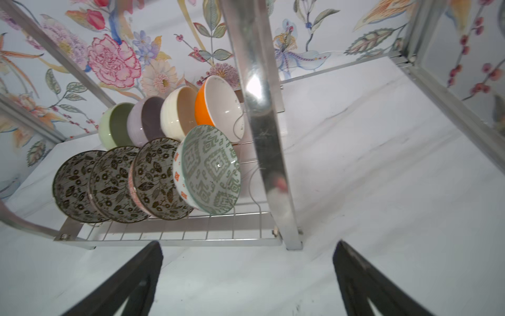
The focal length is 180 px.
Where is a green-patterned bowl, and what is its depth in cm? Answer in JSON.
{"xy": [211, 168], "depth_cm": 28.9}
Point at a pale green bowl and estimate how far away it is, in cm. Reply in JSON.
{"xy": [113, 132], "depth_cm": 33.0}
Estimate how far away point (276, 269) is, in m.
0.230
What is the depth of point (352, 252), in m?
0.080
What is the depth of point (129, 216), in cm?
28.5
